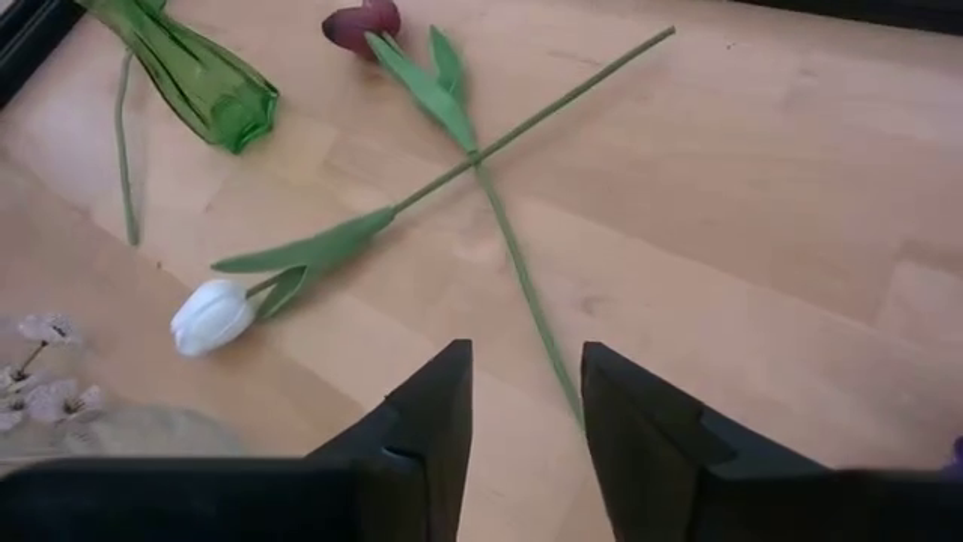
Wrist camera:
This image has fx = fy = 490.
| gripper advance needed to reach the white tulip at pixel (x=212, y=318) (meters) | 0.144 |
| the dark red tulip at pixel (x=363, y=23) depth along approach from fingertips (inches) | 10.2 |
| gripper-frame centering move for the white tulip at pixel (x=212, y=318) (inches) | 6.3 to the left and 2.4 down |
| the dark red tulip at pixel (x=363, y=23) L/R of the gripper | left |
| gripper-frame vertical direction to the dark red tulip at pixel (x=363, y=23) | up |
